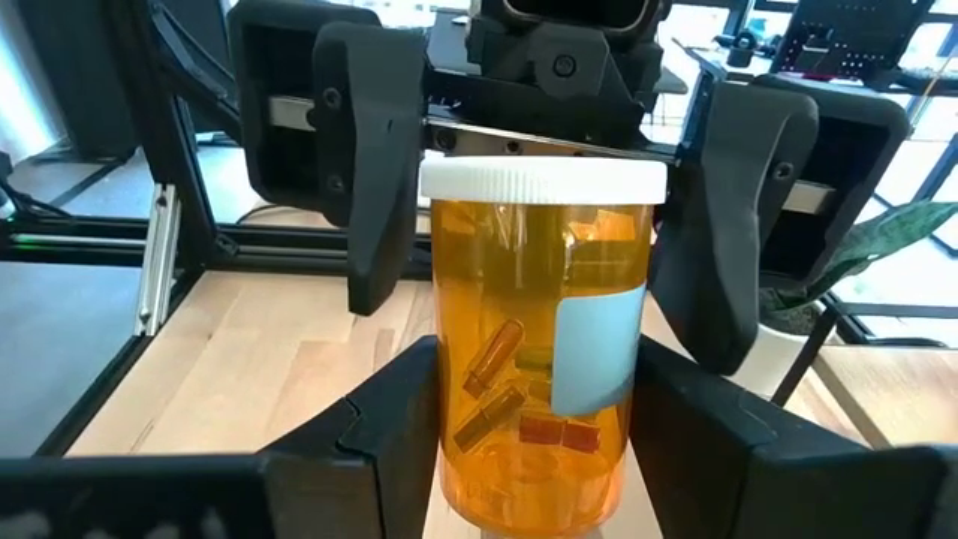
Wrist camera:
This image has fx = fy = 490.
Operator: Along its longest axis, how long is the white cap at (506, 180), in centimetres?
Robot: 4.3 cm
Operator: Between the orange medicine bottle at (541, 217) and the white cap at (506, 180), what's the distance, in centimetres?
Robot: 0.8 cm
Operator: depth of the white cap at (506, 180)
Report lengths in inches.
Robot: 3.1 in
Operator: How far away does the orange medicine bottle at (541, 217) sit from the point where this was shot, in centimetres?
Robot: 7.8 cm
